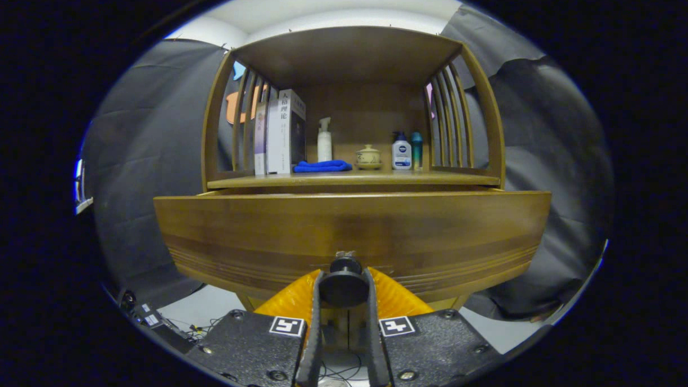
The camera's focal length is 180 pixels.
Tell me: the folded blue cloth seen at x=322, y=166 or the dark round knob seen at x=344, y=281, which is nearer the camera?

the dark round knob

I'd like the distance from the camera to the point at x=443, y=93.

approx. 37.8 centimeters

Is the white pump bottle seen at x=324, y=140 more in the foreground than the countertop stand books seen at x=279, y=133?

no

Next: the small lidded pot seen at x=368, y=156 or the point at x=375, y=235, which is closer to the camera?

the point at x=375, y=235

